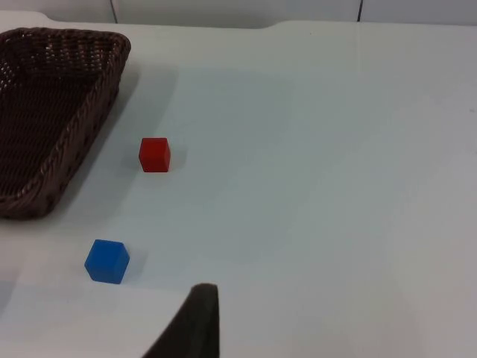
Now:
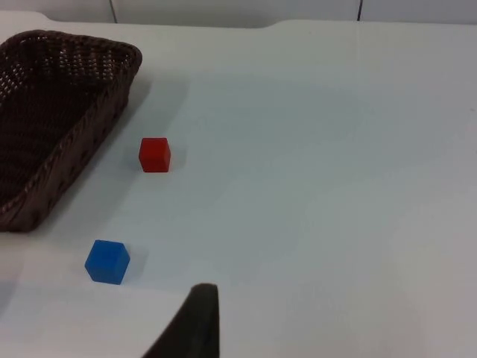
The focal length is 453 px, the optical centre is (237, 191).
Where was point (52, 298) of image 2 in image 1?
[51, 297]
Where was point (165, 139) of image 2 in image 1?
[165, 139]
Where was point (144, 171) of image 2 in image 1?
[144, 170]
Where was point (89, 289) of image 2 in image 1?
[89, 289]
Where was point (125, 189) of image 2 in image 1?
[125, 188]
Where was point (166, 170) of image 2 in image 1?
[166, 170]
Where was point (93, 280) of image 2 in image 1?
[93, 279]
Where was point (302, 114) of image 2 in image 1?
[302, 115]
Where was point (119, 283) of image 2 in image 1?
[119, 282]
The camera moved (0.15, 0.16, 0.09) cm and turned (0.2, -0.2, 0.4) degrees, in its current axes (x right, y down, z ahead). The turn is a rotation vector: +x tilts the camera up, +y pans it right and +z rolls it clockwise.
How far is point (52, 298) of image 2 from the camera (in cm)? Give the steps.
Match in image 1: (51, 297)
Lens distortion: small
Corrected for the turn = (51, 297) rotated by (-0.2, 0.2, -0.4) degrees = (53, 300)
Shift in y = 300 - 298 = 2 px, too small to triangulate
Estimated depth: about 43.5 cm
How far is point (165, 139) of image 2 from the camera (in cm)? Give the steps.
Match in image 1: (165, 139)
Lens distortion: small
Corrected for the turn = (165, 139) rotated by (-0.2, 0.2, -0.4) degrees = (166, 141)
Shift in y = 141 - 139 = 2 px, too small to triangulate
Estimated depth: about 52.9 cm
